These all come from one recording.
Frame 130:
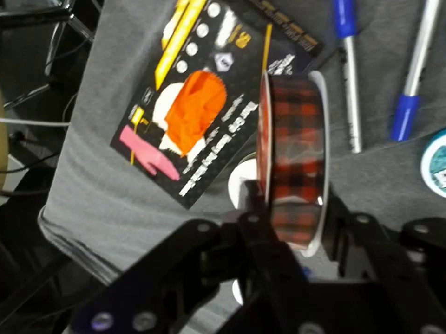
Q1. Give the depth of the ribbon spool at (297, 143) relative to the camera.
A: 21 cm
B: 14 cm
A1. B

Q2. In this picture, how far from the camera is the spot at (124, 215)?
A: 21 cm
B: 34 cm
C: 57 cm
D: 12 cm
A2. C

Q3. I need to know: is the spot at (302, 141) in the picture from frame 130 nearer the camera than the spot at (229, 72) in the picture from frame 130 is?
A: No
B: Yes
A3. B

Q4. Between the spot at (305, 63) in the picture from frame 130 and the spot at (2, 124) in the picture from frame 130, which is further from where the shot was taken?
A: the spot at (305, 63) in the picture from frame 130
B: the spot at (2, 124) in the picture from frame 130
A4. B

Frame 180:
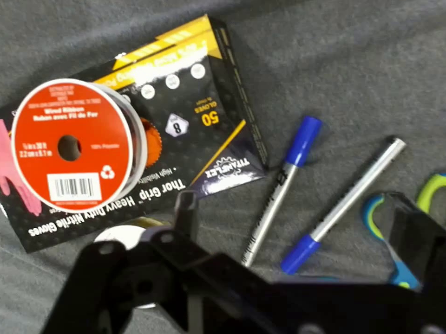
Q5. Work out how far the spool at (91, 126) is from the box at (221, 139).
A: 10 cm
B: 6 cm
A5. A

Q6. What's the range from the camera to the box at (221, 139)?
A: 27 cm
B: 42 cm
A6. A

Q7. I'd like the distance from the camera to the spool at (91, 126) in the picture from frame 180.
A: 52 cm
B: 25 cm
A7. B

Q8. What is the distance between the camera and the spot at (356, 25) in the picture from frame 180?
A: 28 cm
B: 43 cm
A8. A

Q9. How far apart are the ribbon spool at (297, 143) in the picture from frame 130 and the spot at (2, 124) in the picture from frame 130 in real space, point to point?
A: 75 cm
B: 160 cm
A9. A

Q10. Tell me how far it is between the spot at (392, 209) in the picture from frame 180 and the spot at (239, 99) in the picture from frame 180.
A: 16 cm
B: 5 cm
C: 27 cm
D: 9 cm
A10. A

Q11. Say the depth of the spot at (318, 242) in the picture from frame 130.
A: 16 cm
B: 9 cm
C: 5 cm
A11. A

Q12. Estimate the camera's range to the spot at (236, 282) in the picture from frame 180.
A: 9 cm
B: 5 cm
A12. A

